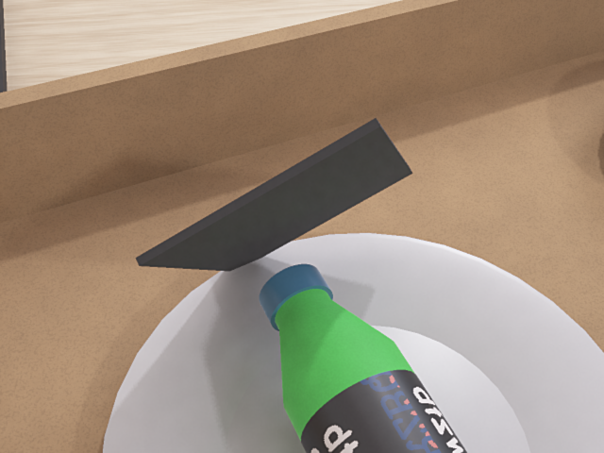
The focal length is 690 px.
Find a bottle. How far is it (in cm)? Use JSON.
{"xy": [346, 376], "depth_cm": 24.9}
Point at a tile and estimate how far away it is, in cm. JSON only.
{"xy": [286, 205], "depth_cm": 26.7}
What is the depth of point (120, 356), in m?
0.320
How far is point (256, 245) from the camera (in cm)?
30.9
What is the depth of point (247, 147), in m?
0.413
